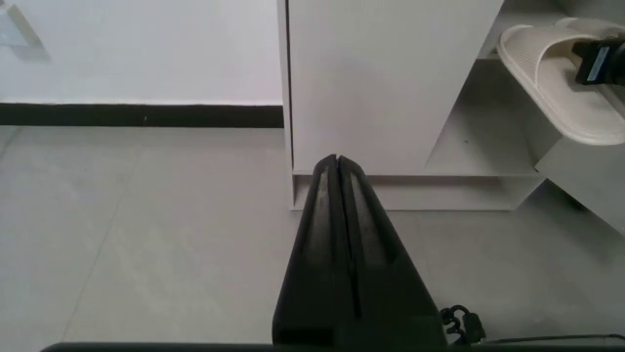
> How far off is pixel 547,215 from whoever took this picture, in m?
0.665 metres, roughly.
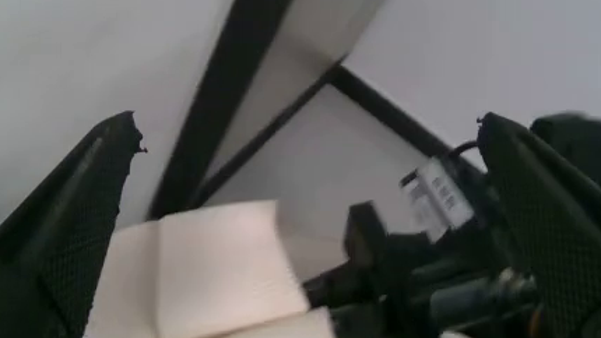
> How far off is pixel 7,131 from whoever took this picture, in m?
0.197 metres, roughly.
